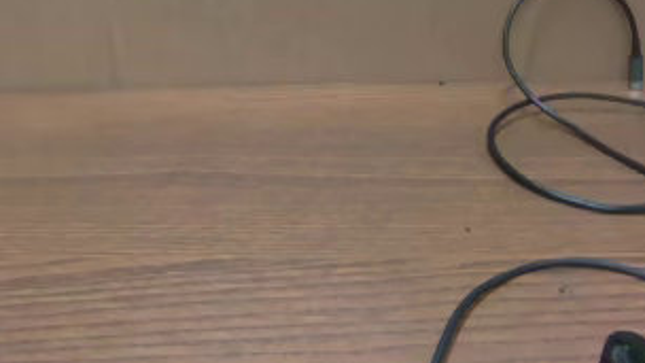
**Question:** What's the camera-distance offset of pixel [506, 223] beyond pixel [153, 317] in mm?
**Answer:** 74

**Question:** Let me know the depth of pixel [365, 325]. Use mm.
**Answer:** 368

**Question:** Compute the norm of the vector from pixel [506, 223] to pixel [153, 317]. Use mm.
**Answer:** 223

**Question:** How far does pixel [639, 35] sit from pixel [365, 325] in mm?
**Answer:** 409

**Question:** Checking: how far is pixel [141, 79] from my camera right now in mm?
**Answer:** 629

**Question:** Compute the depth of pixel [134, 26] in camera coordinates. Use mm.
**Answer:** 602

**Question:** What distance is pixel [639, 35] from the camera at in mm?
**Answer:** 616

